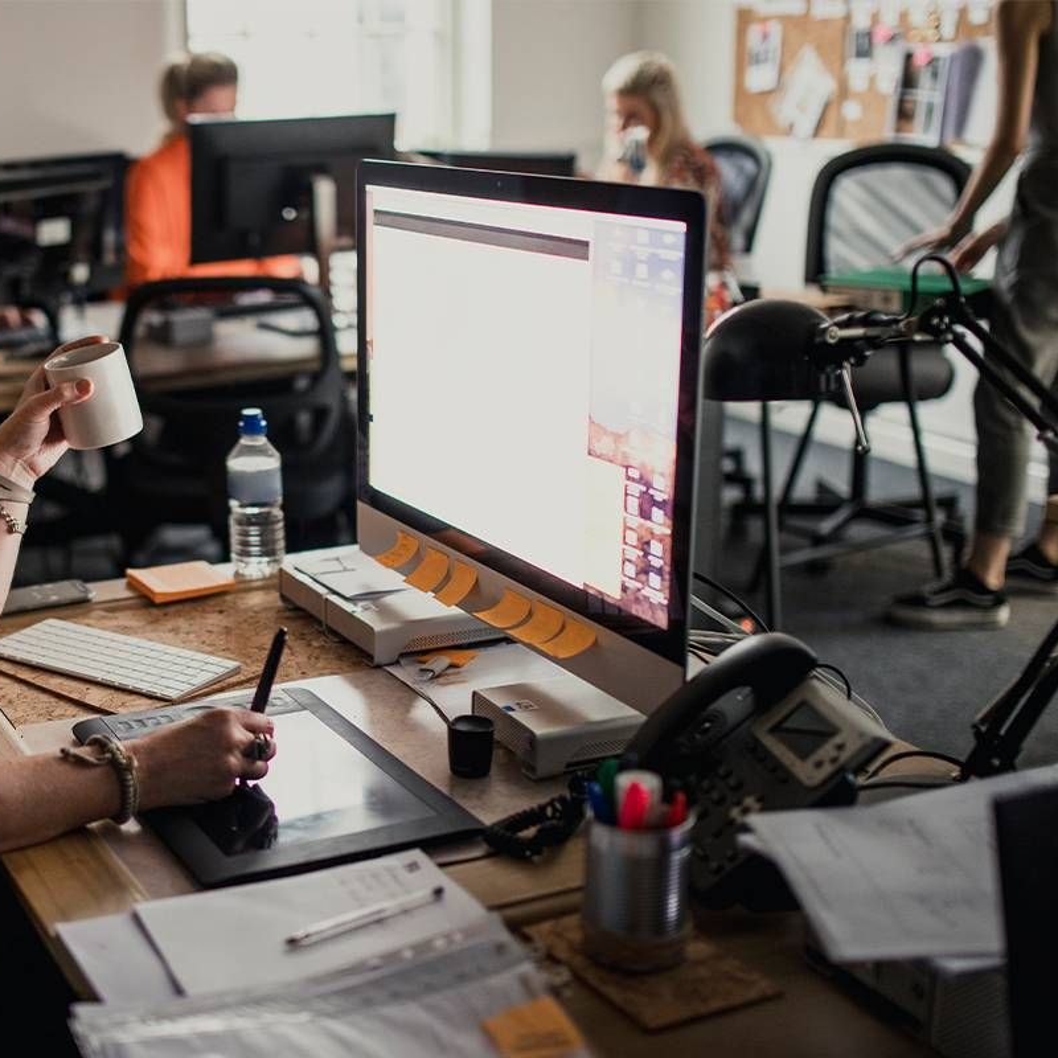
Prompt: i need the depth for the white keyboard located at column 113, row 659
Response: I'd estimate 2.51 meters.

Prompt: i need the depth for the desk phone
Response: I'd estimate 1.94 meters.

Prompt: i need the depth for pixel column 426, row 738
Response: I'd estimate 2.27 meters.

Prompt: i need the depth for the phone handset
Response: I'd estimate 2.00 meters.

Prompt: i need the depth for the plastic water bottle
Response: I'd estimate 2.91 meters.

